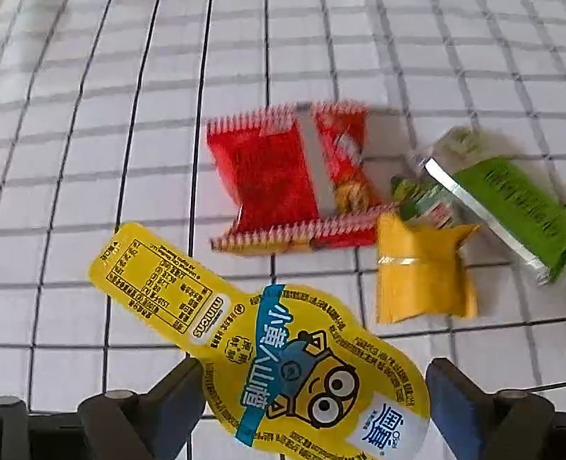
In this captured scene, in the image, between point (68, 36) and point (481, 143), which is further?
point (68, 36)

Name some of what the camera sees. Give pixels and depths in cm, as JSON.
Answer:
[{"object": "small yellow packet", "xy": [422, 276], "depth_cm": 25.7}, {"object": "red packet", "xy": [294, 177], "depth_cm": 27.6}, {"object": "yellow cartoon pouch", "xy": [307, 371], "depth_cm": 14.5}, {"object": "checked tablecloth", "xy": [114, 96], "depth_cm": 35.5}, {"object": "green packet", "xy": [514, 205], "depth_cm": 27.9}]

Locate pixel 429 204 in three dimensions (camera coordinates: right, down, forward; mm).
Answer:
(83, -15, 285)

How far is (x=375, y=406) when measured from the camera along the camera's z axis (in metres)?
0.141

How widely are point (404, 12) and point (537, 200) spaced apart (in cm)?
20.1

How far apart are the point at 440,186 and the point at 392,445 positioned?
188 millimetres

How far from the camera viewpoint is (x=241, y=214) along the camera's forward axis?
26.9 cm

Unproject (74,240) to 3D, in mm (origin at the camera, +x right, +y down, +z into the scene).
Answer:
(-129, 6, 300)

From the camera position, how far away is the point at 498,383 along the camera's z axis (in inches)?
9.86

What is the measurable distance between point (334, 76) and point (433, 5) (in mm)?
127

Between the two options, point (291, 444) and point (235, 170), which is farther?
point (235, 170)

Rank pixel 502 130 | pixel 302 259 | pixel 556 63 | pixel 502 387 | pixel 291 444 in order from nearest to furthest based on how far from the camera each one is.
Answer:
1. pixel 291 444
2. pixel 502 387
3. pixel 302 259
4. pixel 502 130
5. pixel 556 63

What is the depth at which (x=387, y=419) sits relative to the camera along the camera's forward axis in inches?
5.54

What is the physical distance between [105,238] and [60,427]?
22.3 centimetres

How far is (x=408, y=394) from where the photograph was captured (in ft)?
0.466

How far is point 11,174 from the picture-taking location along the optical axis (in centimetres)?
32.6

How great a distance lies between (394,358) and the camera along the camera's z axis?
5.71 inches

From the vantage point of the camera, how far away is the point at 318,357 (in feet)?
0.478
